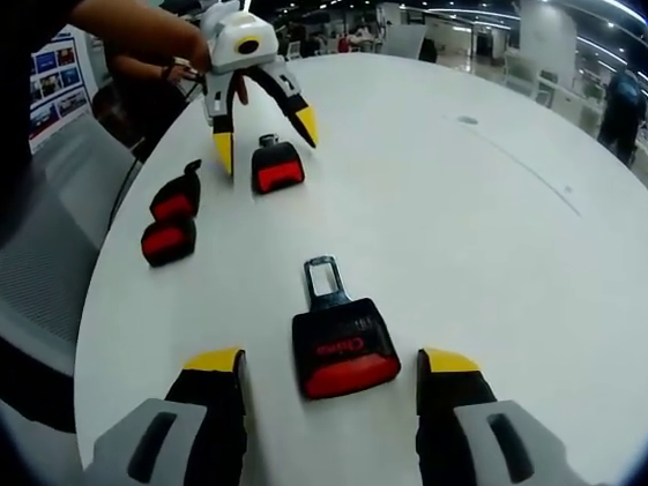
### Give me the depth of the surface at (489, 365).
Close to 10.4 cm.

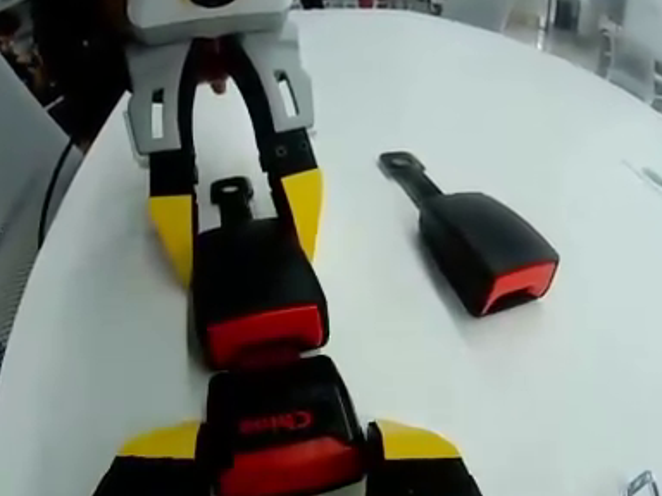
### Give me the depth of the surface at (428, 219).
Close to 19.2 cm.

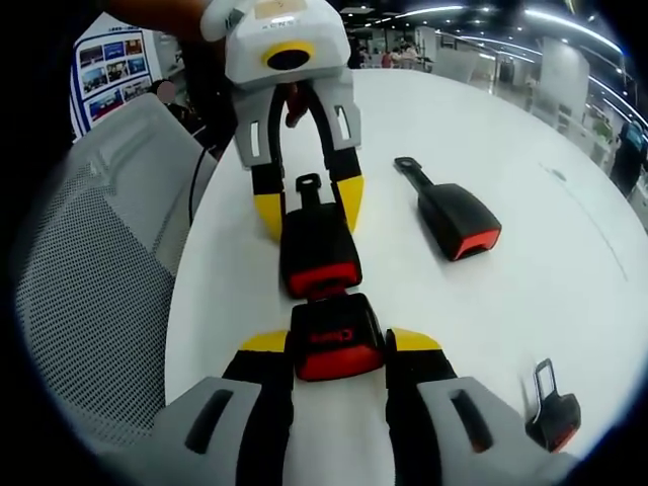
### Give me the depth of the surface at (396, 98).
Close to 48.7 cm.

